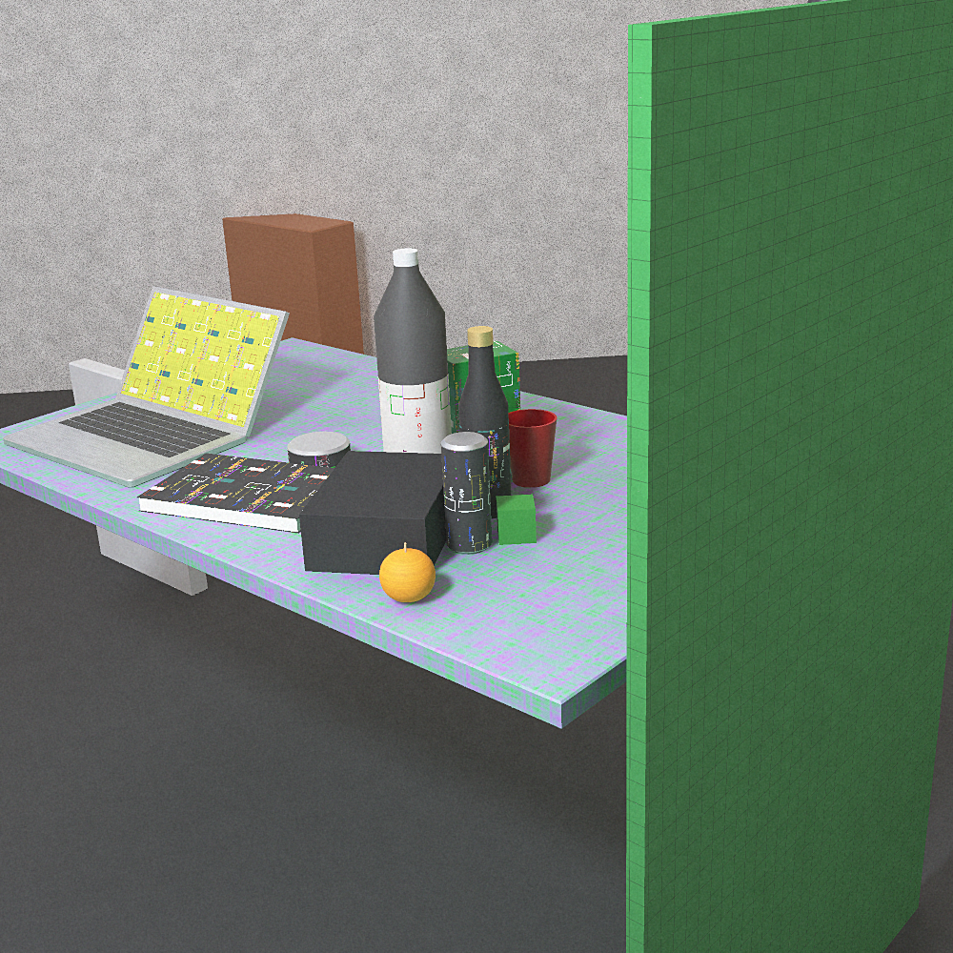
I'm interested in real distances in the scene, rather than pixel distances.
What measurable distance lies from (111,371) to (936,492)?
73.27 inches

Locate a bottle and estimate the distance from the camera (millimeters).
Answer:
[412, 361], 1545 millimeters

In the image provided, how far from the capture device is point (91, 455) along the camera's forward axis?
178.7 cm

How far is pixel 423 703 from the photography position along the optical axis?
7.770 ft

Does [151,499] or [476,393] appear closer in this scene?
[476,393]

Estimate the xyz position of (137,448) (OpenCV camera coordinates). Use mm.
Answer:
(-480, -40, 1804)

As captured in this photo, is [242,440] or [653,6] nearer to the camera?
[242,440]

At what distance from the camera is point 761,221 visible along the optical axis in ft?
3.445

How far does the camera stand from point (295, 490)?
1.616 metres

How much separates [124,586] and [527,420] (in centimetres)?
151.6

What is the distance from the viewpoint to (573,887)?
1.887 metres

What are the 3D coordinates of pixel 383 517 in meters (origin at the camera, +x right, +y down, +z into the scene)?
(-0.102, 0.046, 1.399)

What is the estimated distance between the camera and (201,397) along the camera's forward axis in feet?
6.251

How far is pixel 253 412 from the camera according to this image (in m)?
1.838

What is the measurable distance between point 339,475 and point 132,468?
1.221 ft

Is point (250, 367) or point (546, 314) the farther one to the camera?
point (546, 314)

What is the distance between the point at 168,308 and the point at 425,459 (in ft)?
2.158

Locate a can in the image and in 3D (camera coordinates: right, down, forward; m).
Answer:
(318, 449), at (-0.211, -0.036, 1.705)

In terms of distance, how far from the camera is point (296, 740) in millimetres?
2276
